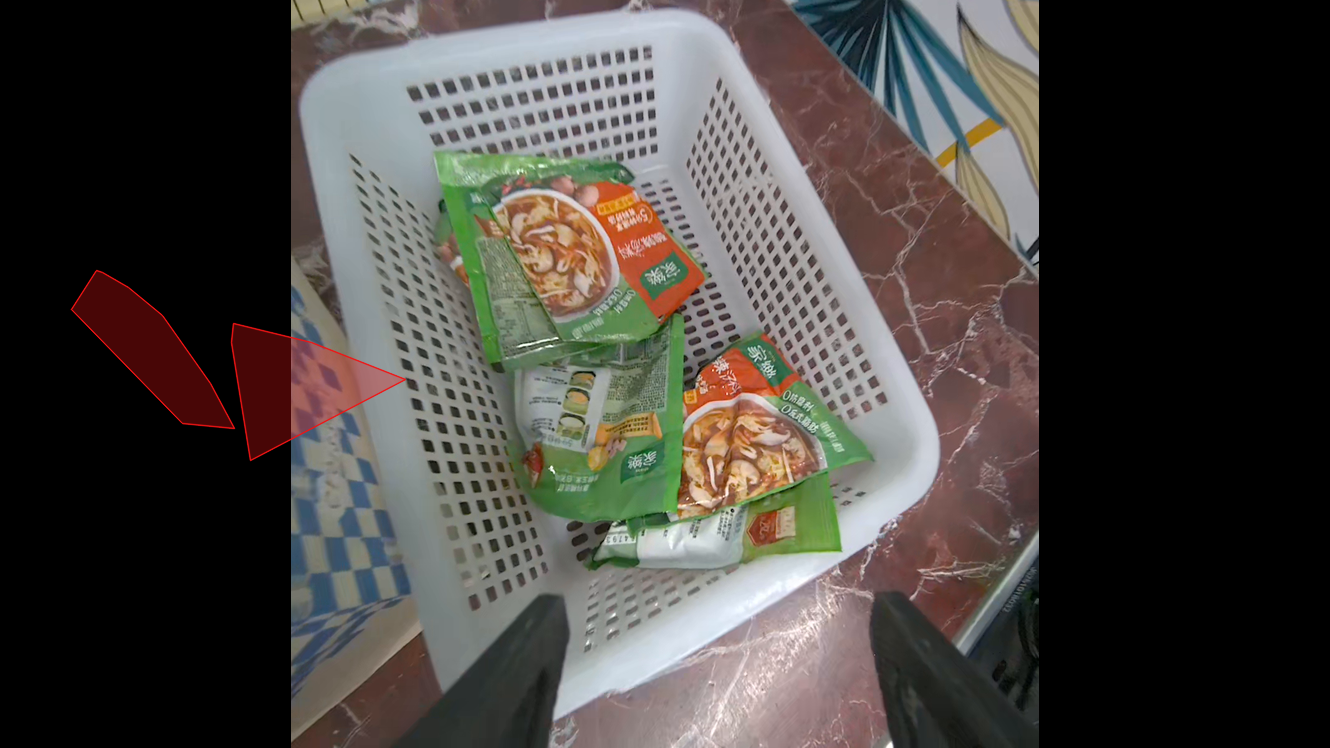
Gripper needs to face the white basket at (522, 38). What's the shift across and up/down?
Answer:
left by 12.6 cm, then up by 14.6 cm
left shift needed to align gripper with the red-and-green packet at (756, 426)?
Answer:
no
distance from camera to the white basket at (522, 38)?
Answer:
~27.1 cm
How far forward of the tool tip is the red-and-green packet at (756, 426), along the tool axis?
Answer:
~16.9 cm
